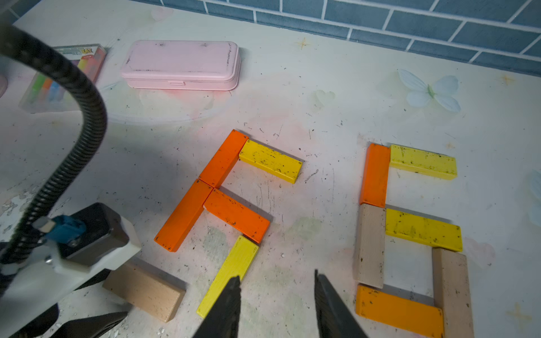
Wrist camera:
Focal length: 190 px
To pick up the orange block at (x=172, y=235), how wide is it across? Report lengths in cm.
=> 3.2 cm
What is the length of the yellow block at (x=279, y=164) at its widest or tallest, whichever is longer? Report lengths in cm.
=> 9.1 cm
How wide is the yellow side bar at (x=436, y=234) from the gripper's point of view? Report lengths in cm.
=> 3.2 cm
Looking at the picture, what's the actual width of the yellow block at (x=279, y=164)? Report lengths in cm.
=> 3.2 cm
Work out how far the pink case at (x=162, y=65) is from the camera's viewpoint. Report lengths in cm.
=> 33.1 cm
